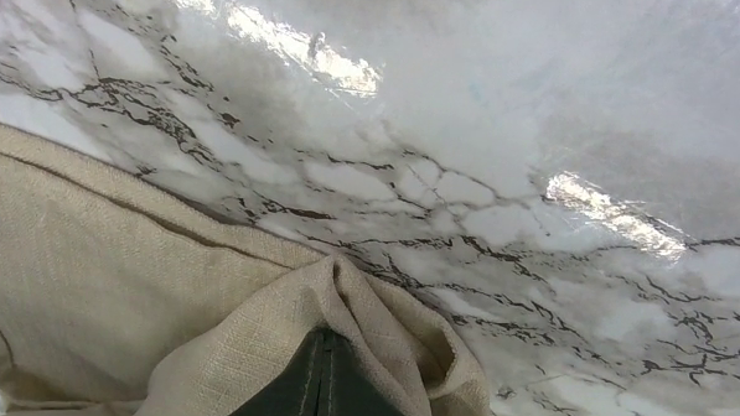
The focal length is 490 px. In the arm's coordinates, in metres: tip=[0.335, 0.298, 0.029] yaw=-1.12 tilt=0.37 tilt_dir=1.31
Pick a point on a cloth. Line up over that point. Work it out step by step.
Cloth: at (133, 276)
Where the gripper would land: (337, 318)
Offset right in the picture ~ -0.075 m
Offset up in the picture ~ 0.004 m
Picture right, in the arm's axes = (cos(yaw), sin(yaw)) = (cos(-1.12), sin(-1.12)) = (0.436, -0.900)
Picture up, in the arm's axes = (-sin(yaw), cos(yaw)) = (0.900, 0.436)
Move = offset right * picture right + offset up * picture up = -0.075 * (0.436, -0.900) + 0.004 * (0.900, 0.436) = (-0.029, 0.069) m
New position = tip + move = (0.335, 0.298) + (-0.029, 0.069) = (0.306, 0.367) m
Length of the move = sqrt((-0.029)**2 + 0.069**2) = 0.075 m
Lined up before the move (within 0.02 m)? 0.075 >= 0.02, so no
